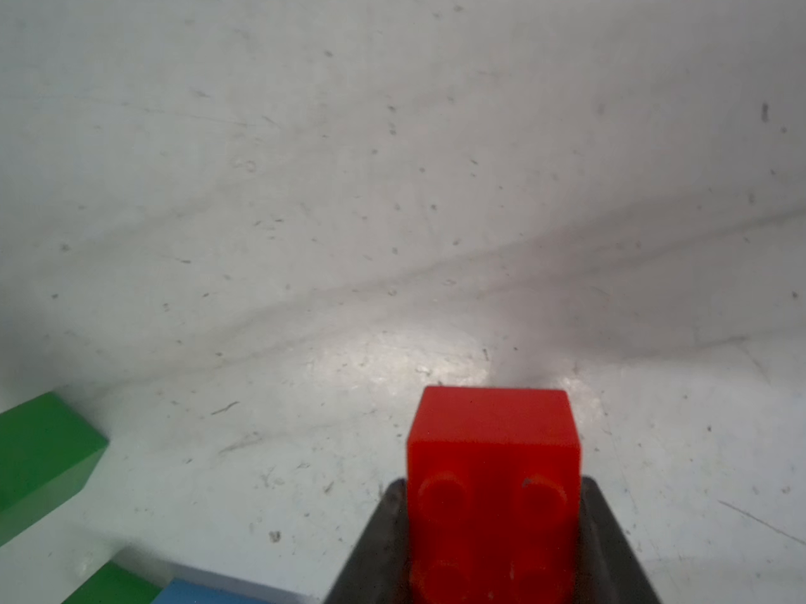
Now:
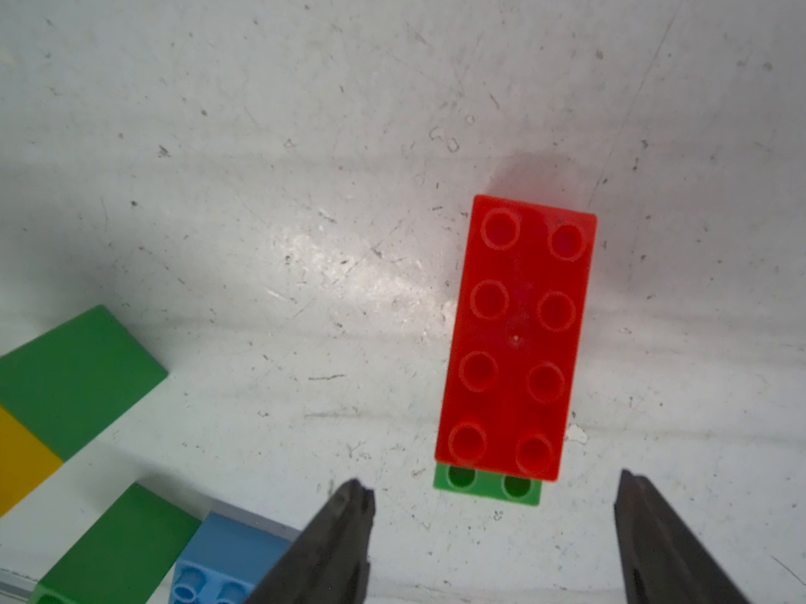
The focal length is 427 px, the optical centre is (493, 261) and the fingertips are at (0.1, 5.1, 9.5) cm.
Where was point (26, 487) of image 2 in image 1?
out of view
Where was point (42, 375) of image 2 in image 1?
out of view
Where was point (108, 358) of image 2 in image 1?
[51, 432]
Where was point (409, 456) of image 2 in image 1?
[315, 472]
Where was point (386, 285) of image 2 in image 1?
[244, 305]
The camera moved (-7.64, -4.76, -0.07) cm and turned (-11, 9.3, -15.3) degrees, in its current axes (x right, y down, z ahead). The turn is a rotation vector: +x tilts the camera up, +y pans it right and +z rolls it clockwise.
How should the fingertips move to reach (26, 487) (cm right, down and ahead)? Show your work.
In image 1: out of view, so can't triangulate
Estimated depth ≈ 11.2 cm
Right of the camera ≈ -12.3 cm
Down from the camera ≈ 5.6 cm
From the fingertips = (right, down, depth) - fingertips = (-12.3, 5.6, 11.2) - (0.1, 5.1, 9.5) = (-12.4, 0.5, 1.7) cm
Between the fingers? no
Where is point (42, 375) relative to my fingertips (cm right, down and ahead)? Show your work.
In image 1: out of view, so can't triangulate
Estimated depth ≈ 12.3 cm
Right of the camera ≈ -13.0 cm
Down from the camera ≈ 3.1 cm
From the fingertips = (right, down, depth) - fingertips = (-13.0, 3.1, 12.3) - (0.1, 5.1, 9.5) = (-13.1, -2.0, 2.8) cm
Between the fingers? no
